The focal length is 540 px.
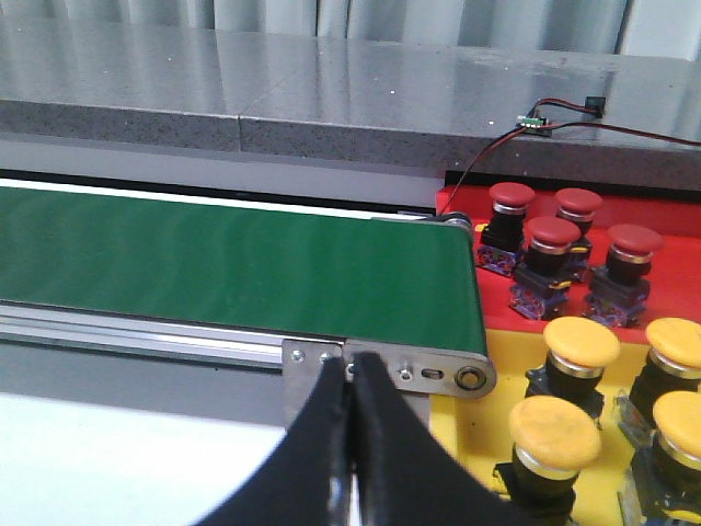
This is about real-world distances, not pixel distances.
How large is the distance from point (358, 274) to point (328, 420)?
0.264m

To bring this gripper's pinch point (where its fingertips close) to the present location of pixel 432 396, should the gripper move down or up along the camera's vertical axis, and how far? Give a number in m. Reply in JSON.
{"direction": "down", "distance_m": 0.048}

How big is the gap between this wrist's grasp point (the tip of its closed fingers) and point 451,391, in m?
0.187

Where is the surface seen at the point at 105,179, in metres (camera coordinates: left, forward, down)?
(0.284, 0.640, -0.084)

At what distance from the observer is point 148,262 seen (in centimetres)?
35.2

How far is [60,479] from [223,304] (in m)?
0.124

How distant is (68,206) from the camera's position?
1.389ft

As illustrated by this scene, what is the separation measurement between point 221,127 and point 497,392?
386mm

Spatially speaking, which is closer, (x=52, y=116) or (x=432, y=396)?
(x=432, y=396)

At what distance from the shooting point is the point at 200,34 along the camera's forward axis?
3.364 ft

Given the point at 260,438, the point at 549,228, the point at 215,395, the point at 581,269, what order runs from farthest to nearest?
the point at 581,269 → the point at 549,228 → the point at 215,395 → the point at 260,438

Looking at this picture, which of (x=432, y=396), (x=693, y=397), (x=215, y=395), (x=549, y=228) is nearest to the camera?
(x=693, y=397)

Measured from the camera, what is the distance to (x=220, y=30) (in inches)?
42.28

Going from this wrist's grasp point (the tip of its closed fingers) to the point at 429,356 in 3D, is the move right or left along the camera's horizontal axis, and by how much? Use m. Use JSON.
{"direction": "right", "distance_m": 0.041}

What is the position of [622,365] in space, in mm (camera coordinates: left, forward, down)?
(-183, 360, 76)

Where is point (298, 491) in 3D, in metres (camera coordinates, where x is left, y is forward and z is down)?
(0.006, 0.067, 0.030)

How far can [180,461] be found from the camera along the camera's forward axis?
0.302 metres

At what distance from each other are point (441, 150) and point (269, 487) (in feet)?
1.671

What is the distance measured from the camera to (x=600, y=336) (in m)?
0.289

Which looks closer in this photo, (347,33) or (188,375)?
(188,375)

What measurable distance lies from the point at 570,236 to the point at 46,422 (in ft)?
1.185

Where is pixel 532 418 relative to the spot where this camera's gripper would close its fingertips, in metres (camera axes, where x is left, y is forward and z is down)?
(-0.079, 0.122, 0.042)

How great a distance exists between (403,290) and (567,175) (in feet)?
0.963

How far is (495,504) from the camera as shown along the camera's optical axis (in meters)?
0.063

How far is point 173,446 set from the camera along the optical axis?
0.311 meters

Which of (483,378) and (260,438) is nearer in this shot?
(483,378)

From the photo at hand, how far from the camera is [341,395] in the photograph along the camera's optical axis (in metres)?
0.094
